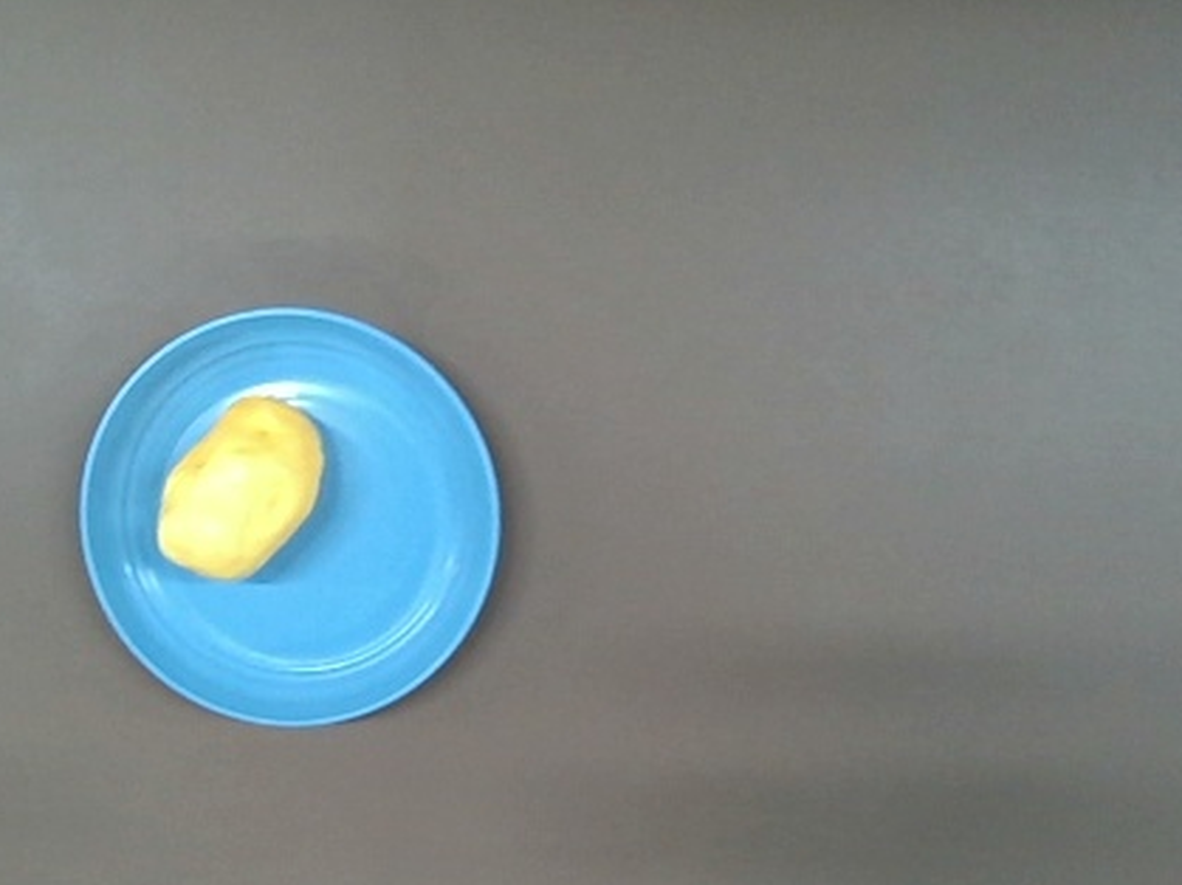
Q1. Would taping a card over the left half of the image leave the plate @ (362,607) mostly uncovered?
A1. no

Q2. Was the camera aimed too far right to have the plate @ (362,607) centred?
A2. yes

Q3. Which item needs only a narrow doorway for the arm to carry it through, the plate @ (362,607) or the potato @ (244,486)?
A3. the potato

